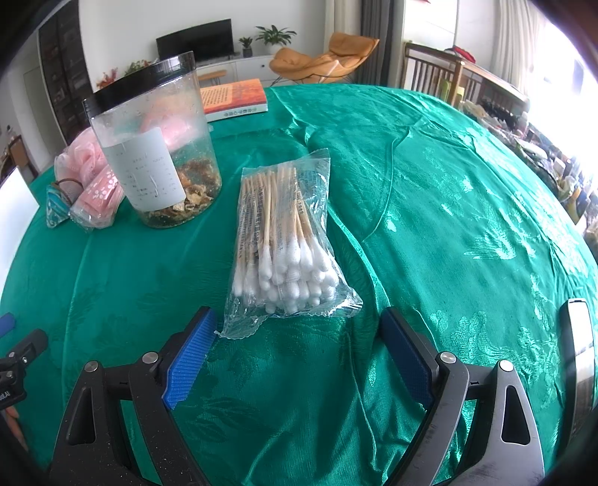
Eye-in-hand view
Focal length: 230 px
real distance the point at 140,257 to the orange book near 234,97	0.27 m.
additional distance the orange book near 234,97 beyond the point at 140,257	0.14 m.
the point at 444,268 depth from viewpoint	0.13 m.
